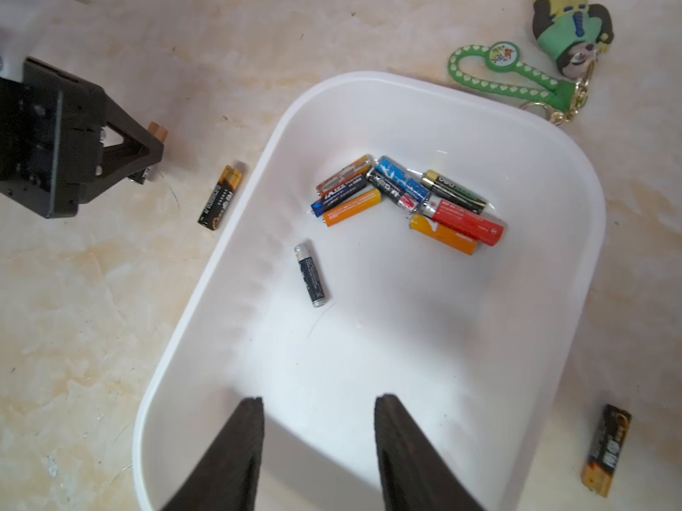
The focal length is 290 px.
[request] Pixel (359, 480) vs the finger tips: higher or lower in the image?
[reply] lower
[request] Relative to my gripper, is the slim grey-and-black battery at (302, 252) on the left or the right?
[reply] left
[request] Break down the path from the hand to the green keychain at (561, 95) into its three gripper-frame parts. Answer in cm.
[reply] right by 16.9, then up by 9.1, then forward by 16.5
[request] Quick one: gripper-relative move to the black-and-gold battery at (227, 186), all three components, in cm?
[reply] left by 7.2, then up by 3.0, then forward by 16.8
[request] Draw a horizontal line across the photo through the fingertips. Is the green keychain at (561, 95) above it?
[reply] yes
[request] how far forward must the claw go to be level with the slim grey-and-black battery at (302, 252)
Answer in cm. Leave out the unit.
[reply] 13.1
